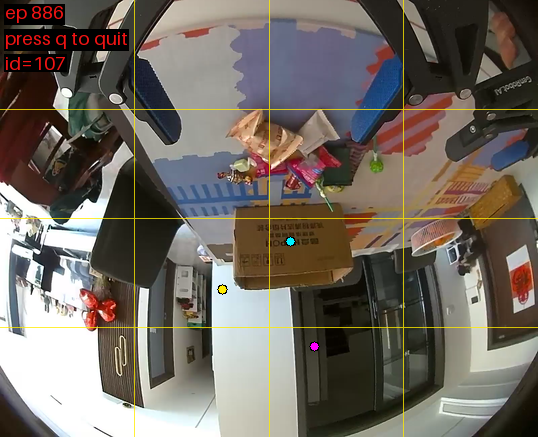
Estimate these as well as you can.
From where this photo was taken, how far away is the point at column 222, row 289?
Around 1.48 m.

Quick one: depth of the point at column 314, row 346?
Around 1.40 m.

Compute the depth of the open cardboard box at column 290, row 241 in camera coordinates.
Around 0.39 m.

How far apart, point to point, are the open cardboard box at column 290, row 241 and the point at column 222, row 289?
Around 1.29 m.

